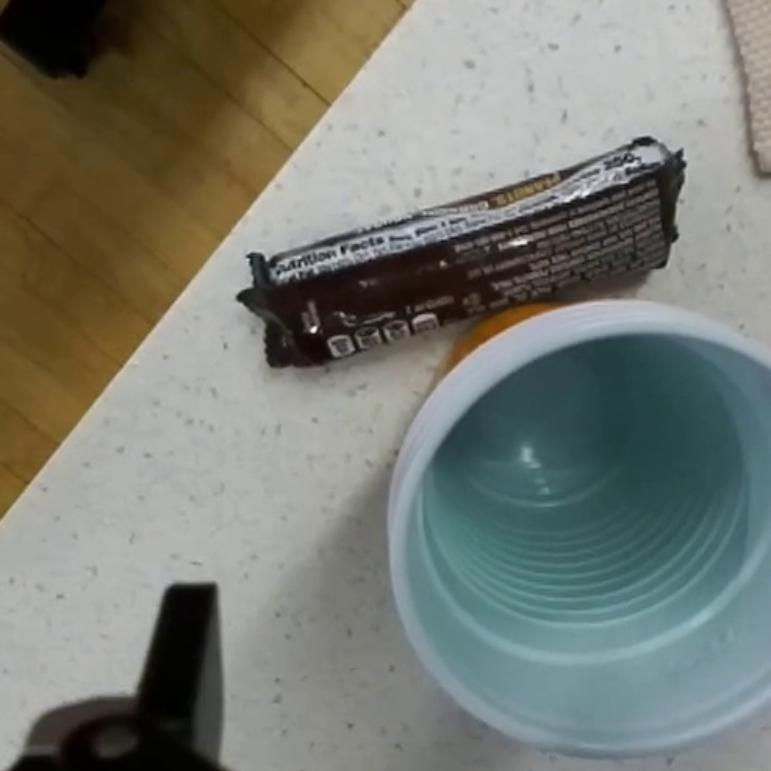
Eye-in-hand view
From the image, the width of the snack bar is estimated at 3 centimetres.
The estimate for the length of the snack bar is 12 centimetres.
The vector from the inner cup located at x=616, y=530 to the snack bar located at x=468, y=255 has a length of 9 centimetres.
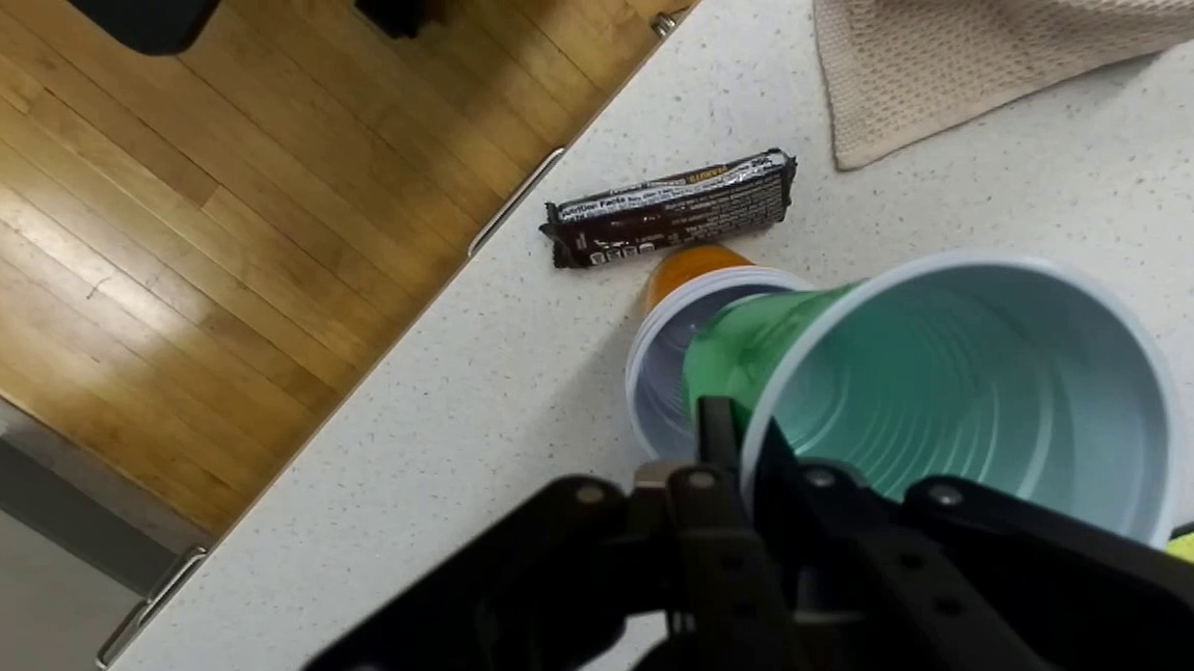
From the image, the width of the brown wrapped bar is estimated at 3 centimetres.
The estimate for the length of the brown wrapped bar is 12 centimetres.
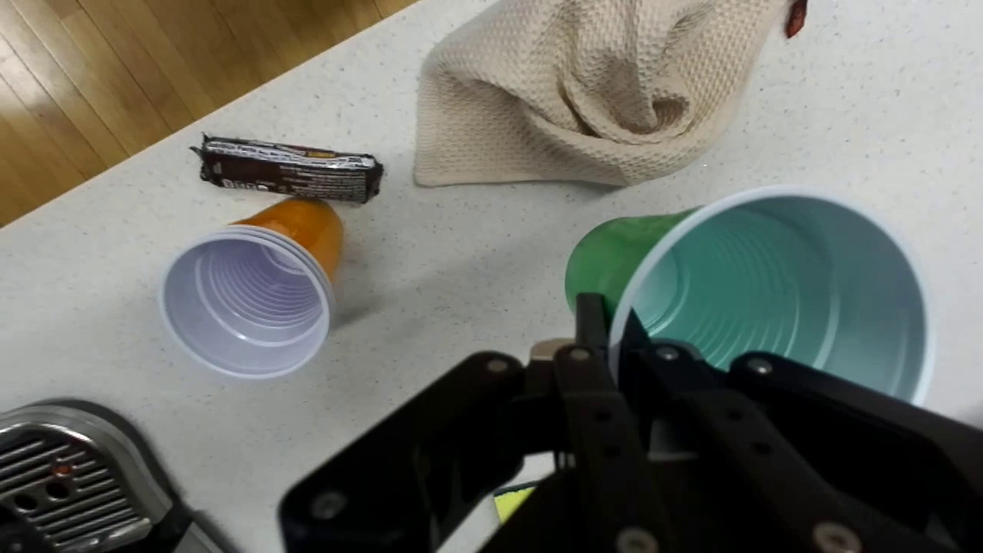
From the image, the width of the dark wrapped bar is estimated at 4 centimetres.
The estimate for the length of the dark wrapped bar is 12 centimetres.
